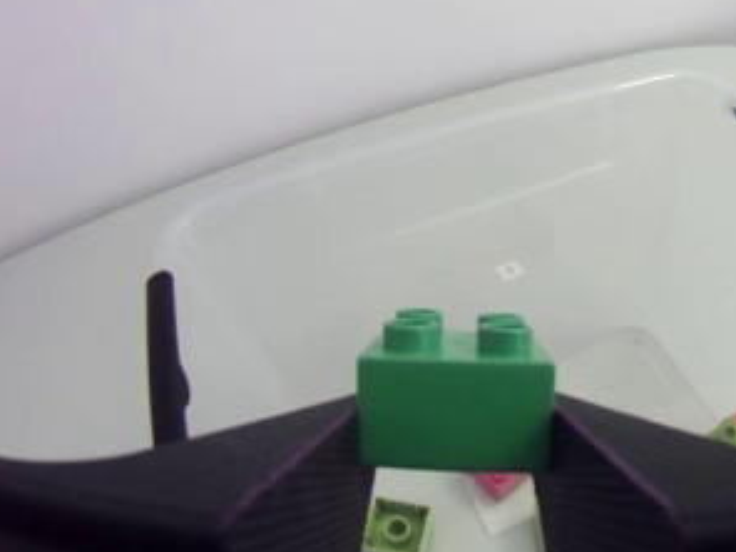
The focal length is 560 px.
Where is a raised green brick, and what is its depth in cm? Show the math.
Position in the image: (456, 389)
Edges: (356, 388), (555, 393)
Apparent span = √((555 - 356)² + (393 - 388)²) = 199 px
Actual span ≈ 3.4 cm
Distance = focal length × actual span / apparent span = 560 × 3.4 / 199 = 9.6 cm
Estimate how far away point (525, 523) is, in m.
0.28
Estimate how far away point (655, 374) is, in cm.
34.7
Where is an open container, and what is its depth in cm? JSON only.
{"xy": [677, 172], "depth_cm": 29.8}
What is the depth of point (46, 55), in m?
0.40
